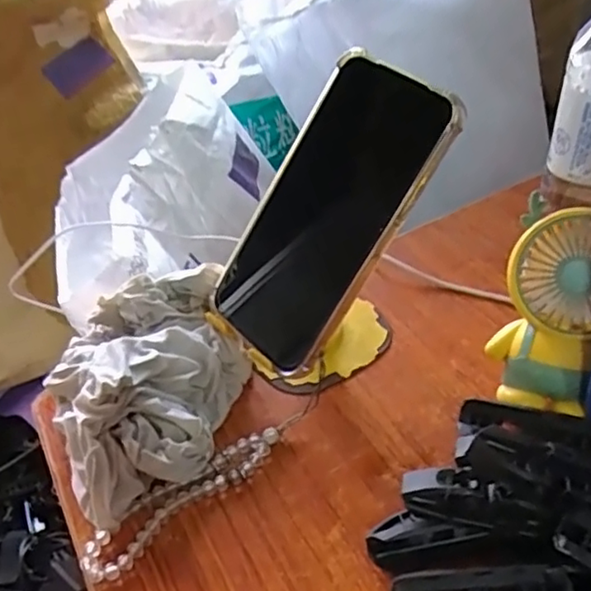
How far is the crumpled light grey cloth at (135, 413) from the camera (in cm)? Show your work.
Opposite edges: (128, 280), (189, 481)
Actual span ≈ 11.8 cm
Span in pixels = sqrt((189 - 128)^2 + (481 - 280)^2) = 210 px
Focal length ≈ 630 px
Depth = focal length * actual span / span in pixels = 630 * 11.8 / 210 = 35.4 cm
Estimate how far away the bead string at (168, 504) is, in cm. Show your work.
Opposite edges: (83, 575), (273, 426)
Actual span ≈ 12.4 cm
Span in pixels = sqrt((273 - 83)^2 + (575 - 426)^2) = 241 px
Depth = focal length * actual span / span in pixels = 630 * 12.4 / 241 = 32.4 cm
